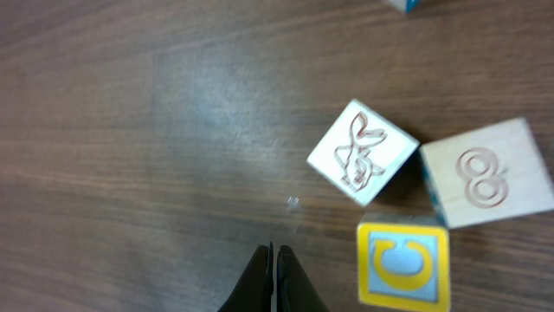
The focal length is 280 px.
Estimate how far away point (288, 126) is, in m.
0.149
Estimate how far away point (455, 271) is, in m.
0.116
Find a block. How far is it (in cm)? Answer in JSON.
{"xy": [362, 151], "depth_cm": 10.5}
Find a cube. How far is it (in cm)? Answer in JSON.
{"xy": [402, 248], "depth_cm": 9.8}
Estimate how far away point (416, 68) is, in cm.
12.6
